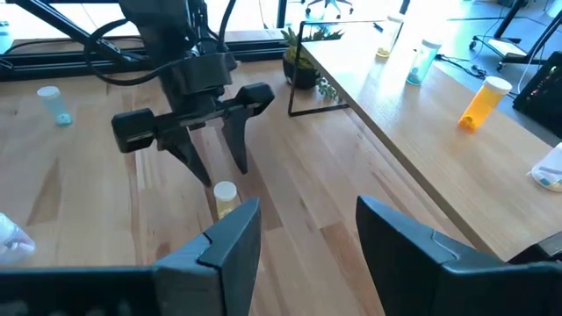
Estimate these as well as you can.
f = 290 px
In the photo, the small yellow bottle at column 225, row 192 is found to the left of the gripper.
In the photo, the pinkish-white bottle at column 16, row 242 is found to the left of the gripper.
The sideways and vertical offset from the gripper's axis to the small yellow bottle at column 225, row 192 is 8.5cm left and 10.2cm down.
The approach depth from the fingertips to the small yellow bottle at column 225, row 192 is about 20.8cm.
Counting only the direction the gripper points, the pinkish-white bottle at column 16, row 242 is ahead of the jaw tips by 15.3cm.
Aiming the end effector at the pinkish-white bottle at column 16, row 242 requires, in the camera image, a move down.
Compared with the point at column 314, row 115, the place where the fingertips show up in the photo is lower.
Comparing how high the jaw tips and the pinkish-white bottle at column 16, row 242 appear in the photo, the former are higher.
